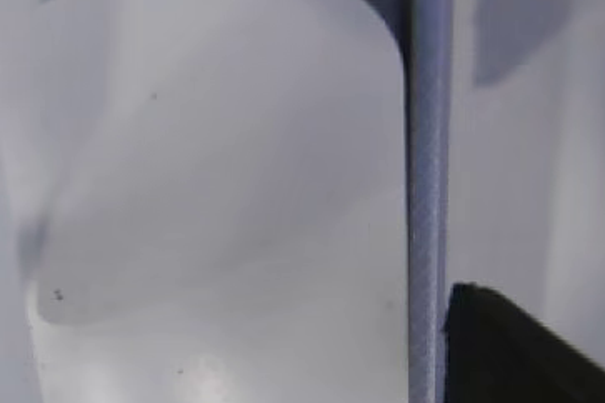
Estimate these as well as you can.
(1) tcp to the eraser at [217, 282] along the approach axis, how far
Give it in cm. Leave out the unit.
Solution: 1.1
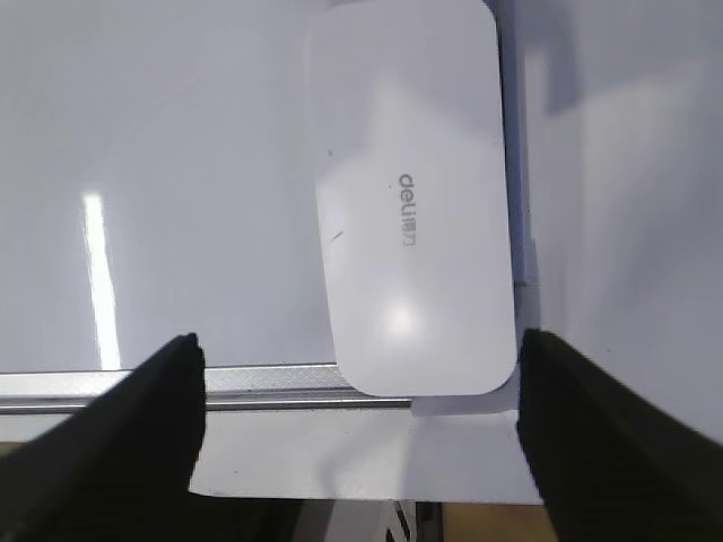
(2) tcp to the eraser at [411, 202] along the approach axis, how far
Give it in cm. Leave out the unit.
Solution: 6.8
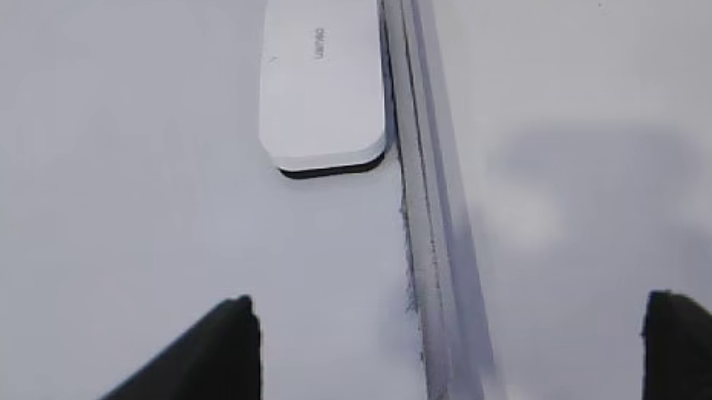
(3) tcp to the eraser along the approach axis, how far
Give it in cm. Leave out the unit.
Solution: 26.6
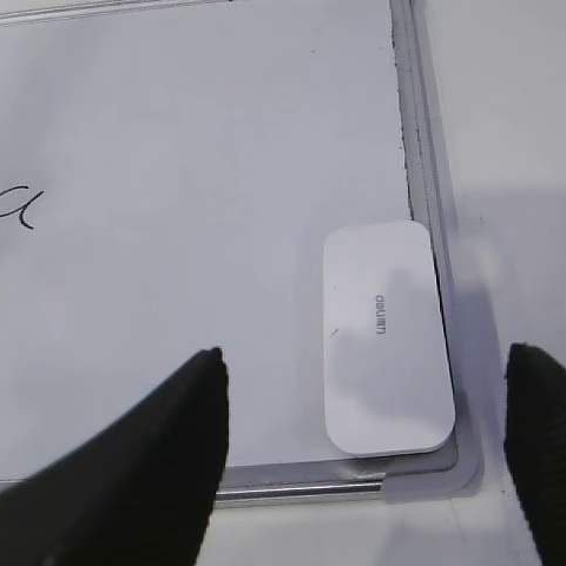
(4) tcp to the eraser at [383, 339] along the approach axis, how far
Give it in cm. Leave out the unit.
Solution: 14.6
